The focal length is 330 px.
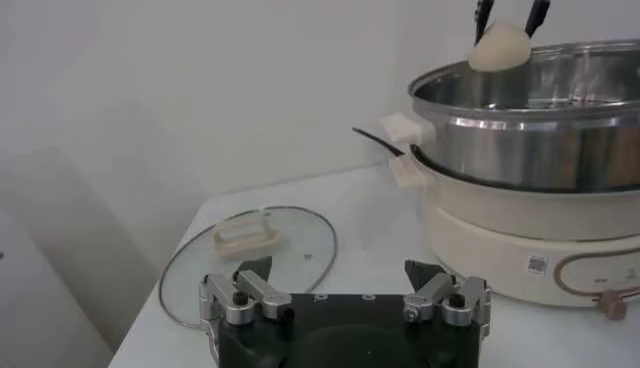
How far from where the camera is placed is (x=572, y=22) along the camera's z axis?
610mm

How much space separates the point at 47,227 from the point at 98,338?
28.5 centimetres

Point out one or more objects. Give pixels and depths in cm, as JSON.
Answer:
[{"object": "held baozi", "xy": [500, 48], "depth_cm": 39.6}]

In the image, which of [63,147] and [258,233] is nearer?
[258,233]

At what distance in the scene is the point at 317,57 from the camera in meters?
0.624

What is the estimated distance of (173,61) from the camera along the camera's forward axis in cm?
61.7

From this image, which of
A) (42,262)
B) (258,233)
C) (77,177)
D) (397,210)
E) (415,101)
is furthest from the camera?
(77,177)

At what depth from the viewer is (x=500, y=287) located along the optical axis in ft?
1.159

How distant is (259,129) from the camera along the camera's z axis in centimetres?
68.3

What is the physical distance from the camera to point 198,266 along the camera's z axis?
1.685 ft

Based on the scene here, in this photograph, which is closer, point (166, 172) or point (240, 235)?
point (240, 235)

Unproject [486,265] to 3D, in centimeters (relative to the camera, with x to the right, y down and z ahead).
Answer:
(17.8, 8.6, 35.3)

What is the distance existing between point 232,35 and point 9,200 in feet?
2.051

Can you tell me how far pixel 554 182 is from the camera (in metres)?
0.276

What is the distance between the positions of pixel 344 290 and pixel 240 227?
0.198 metres

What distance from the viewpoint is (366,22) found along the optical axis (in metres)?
0.600

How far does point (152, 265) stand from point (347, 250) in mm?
578

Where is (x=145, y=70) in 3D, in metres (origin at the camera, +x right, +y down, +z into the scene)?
(-0.336, -0.219, 0.622)
